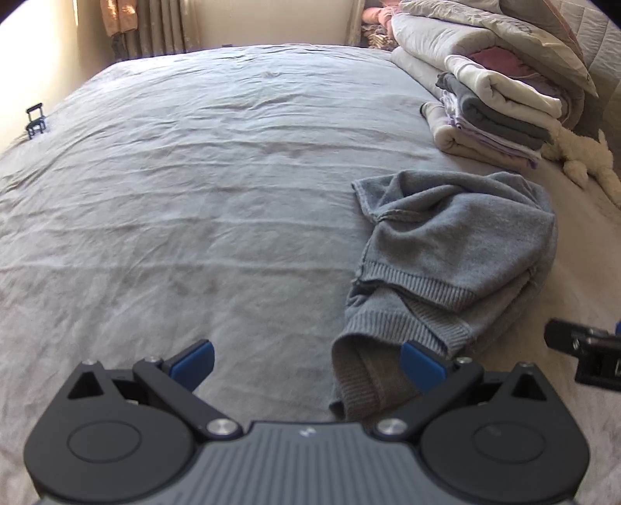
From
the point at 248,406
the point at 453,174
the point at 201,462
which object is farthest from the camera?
the point at 453,174

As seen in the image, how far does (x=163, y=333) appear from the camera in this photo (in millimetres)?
201

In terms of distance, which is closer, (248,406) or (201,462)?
(201,462)

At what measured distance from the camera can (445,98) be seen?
0.413 metres

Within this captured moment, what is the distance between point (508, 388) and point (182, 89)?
2.714 ft

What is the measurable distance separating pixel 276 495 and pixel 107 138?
628mm

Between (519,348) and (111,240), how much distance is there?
1.359 feet

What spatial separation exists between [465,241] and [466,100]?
0.281m

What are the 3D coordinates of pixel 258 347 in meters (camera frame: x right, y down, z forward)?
(-0.034, 0.052, 0.198)

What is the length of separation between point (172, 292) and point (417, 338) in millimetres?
192

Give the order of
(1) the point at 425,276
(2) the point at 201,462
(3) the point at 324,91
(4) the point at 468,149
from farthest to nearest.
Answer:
(3) the point at 324,91, (4) the point at 468,149, (1) the point at 425,276, (2) the point at 201,462

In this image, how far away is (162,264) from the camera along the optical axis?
0.795 feet

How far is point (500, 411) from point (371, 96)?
66.0cm

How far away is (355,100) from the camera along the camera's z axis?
521 millimetres

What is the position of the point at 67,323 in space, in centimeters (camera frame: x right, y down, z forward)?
(-21.9, 4.5, 19.6)

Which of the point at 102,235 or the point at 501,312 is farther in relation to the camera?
the point at 102,235

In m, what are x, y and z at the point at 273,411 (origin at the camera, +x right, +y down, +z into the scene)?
(-0.021, 0.088, 0.170)

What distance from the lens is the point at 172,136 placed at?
404 millimetres

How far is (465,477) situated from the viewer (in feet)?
0.130

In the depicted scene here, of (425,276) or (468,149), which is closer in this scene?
(425,276)

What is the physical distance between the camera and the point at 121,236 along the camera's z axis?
26.3 centimetres

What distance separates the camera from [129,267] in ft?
0.782

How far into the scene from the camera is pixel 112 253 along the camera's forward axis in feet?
0.816
